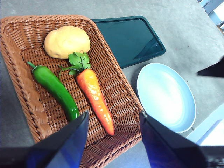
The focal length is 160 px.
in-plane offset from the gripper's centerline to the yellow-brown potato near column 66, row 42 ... Left: 3.6 inches, up: 1.6 inches.
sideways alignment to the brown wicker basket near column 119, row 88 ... Right: 0.4 inches.
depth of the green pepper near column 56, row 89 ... 11.1 inches.
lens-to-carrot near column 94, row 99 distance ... 12.1 inches.
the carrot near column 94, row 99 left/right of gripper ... Left.
